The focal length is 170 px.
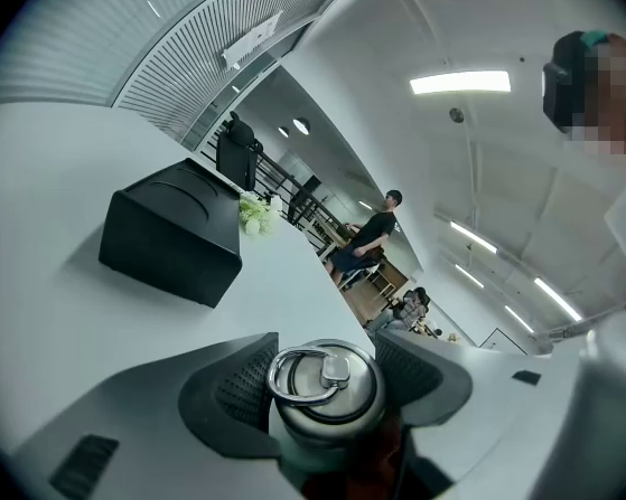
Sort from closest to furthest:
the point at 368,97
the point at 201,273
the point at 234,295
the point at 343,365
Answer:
the point at 343,365, the point at 201,273, the point at 234,295, the point at 368,97

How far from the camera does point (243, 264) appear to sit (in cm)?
30.9

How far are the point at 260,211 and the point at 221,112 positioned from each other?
2.257 m

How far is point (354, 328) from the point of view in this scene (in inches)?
17.71

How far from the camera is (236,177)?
108.8 centimetres

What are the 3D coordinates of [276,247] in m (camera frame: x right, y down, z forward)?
(-0.109, -0.007, 0.495)

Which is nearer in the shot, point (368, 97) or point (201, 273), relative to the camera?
point (201, 273)

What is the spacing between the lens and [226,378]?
47 mm

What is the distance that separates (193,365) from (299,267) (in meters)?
0.468

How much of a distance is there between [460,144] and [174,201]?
3952 mm

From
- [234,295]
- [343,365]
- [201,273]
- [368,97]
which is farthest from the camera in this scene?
[368,97]

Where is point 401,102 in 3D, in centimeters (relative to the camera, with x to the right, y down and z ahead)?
(164.3, -288.1, 238.6)

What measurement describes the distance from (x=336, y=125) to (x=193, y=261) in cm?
330.8

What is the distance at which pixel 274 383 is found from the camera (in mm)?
64

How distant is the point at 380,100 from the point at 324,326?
3.757m

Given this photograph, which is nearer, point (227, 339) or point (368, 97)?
point (227, 339)

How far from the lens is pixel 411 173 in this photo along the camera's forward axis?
11.430 ft

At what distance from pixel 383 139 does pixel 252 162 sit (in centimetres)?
262.3

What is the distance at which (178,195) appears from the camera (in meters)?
0.181

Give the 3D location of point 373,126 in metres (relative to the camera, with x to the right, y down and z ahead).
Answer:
(1.115, -2.371, 2.694)

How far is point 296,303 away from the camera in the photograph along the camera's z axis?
1.115 ft

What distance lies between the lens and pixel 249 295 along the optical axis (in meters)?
0.257
